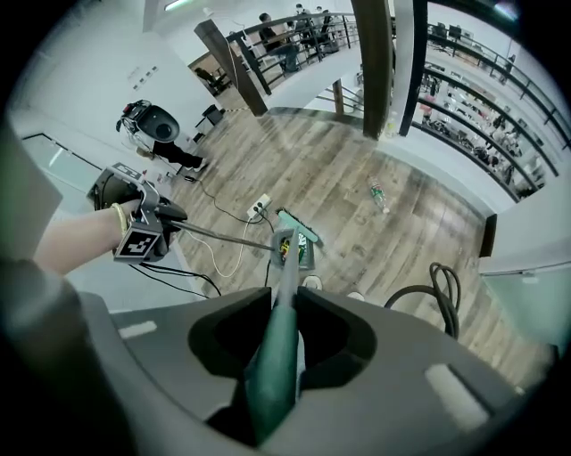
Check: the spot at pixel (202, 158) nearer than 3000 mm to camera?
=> Yep.
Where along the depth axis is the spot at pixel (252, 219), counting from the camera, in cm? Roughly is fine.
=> 105
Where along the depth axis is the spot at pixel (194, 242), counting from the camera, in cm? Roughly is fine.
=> 125
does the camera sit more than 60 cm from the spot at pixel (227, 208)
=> Yep.
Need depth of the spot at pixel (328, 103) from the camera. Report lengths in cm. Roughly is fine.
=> 232
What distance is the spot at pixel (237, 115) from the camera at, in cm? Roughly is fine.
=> 185
